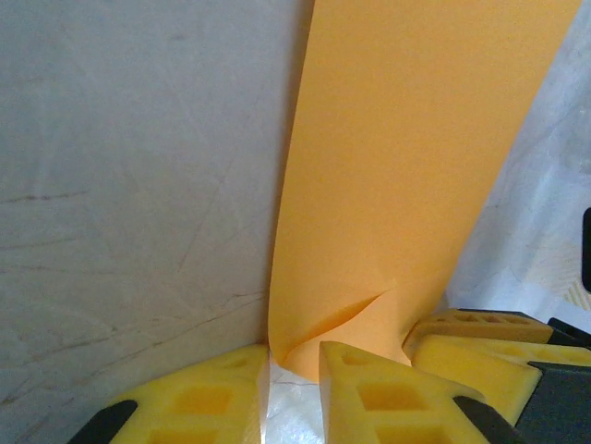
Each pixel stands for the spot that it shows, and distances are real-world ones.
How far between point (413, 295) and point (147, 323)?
104 mm

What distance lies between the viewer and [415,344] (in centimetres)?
15.4

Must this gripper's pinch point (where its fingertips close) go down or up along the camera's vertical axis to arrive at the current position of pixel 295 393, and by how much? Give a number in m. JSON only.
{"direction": "down", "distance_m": 0.019}

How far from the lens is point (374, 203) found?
0.09 meters

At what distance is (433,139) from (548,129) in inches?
3.87

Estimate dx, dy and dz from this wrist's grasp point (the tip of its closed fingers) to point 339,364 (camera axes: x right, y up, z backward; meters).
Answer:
(0.009, 0.006, 0.017)

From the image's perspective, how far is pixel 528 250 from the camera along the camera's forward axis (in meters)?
0.24

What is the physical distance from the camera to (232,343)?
84mm

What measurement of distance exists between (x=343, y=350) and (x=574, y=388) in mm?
90

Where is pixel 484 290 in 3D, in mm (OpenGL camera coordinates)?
(113, -40, -211)

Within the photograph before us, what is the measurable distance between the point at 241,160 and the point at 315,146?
0.02m

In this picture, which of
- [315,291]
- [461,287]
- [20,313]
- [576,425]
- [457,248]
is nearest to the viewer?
[20,313]

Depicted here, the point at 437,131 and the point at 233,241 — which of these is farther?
the point at 437,131

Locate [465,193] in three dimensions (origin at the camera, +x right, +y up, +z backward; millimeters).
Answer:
(63, 11, -129)

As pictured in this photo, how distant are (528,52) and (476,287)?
0.406 ft

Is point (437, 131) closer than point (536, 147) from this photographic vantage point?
Yes

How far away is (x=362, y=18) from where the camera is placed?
0.07 metres

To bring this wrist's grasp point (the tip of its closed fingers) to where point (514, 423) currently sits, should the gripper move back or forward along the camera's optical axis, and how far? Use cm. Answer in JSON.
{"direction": "forward", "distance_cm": 2.5}

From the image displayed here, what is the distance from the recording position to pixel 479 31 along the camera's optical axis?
0.09 metres

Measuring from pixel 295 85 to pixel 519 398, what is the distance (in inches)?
4.79

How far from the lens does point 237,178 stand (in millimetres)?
64

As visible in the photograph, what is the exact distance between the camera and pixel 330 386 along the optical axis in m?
0.07

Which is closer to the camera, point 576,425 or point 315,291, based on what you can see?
point 315,291

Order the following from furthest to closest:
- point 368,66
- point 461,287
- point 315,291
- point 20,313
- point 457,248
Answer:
point 461,287 > point 457,248 > point 315,291 > point 368,66 > point 20,313

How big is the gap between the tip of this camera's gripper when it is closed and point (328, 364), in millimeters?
19

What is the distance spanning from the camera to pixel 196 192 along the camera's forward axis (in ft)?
0.20

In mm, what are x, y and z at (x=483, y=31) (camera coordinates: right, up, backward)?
(50, 49, -93)
